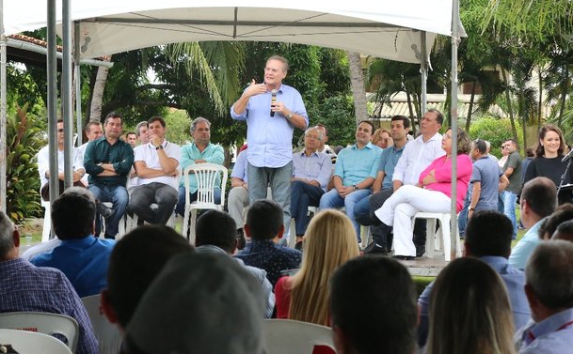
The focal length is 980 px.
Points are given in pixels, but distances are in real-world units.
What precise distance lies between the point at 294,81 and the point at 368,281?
2522cm

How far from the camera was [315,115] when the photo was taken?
92.2 ft

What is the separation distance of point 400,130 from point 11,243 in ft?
21.3

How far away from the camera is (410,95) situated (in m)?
31.9

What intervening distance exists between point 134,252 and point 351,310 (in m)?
0.52

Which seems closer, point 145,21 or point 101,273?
point 101,273

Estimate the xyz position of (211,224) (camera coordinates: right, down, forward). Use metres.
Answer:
(-0.38, 0.24, 4.94)

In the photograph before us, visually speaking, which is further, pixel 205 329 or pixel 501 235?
pixel 501 235

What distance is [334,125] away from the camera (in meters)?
28.8

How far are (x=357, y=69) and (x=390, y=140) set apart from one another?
9.84 m

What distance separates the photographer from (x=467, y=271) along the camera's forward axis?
2703mm

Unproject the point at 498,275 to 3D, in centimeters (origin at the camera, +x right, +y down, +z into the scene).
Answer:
(59, 27, 272)

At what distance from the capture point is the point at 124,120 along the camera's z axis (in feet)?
95.3

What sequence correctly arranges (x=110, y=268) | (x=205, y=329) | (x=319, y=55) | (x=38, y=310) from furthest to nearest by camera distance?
(x=319, y=55) → (x=38, y=310) → (x=110, y=268) → (x=205, y=329)

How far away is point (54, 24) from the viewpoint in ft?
23.1

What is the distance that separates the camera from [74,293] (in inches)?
161

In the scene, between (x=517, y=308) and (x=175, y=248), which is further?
(x=517, y=308)

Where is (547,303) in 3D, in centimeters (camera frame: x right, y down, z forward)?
(84, 41, 316)

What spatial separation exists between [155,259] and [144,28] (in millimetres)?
8350

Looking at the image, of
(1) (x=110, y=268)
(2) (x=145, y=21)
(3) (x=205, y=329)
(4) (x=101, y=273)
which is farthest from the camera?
(2) (x=145, y=21)

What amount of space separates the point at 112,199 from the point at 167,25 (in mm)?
1986

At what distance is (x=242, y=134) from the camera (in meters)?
28.0

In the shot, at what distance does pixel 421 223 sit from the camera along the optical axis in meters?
10.0
